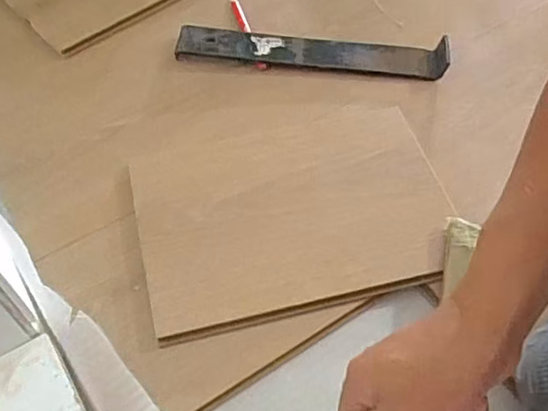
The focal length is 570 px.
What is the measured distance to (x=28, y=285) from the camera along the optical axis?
1.582 feet

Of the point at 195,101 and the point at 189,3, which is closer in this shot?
the point at 195,101

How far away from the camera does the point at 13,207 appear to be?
56.2 centimetres

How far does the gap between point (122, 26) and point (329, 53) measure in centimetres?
26.6

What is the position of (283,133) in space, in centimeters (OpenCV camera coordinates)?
(1.0, -7.9, 61.9)

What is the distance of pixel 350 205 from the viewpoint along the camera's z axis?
56.3 centimetres

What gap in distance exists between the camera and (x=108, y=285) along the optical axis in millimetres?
516

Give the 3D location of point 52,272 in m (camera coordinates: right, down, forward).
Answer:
(-0.207, 0.063, 0.521)

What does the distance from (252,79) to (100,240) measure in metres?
0.264

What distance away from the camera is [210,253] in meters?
0.531

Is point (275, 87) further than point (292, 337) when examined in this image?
Yes

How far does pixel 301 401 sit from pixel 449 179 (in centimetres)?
27.4

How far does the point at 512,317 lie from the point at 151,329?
0.969 feet

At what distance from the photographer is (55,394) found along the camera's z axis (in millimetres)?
433

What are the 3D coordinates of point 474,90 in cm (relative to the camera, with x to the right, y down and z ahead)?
(23.3, -13.4, 66.9)

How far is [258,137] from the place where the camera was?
61.6cm

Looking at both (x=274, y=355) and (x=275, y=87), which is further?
(x=275, y=87)

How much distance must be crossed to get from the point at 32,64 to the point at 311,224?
0.399 m

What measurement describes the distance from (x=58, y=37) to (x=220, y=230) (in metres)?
0.354

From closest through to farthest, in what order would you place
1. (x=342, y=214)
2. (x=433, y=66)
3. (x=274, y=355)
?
(x=274, y=355)
(x=342, y=214)
(x=433, y=66)

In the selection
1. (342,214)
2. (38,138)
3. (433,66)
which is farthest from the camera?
(433,66)

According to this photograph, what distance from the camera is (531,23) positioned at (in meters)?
0.733

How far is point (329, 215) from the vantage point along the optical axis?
55.6cm
